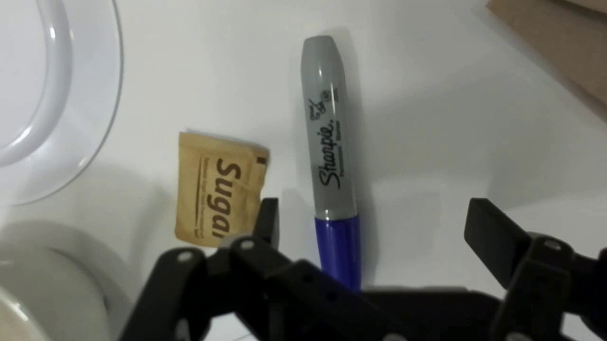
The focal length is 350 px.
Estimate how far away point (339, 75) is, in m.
0.152
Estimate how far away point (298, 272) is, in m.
0.094
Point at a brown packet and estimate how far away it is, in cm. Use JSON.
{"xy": [222, 165], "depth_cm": 17.6}
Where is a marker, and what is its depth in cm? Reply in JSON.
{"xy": [323, 77], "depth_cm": 15.1}
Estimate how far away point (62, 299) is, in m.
0.166
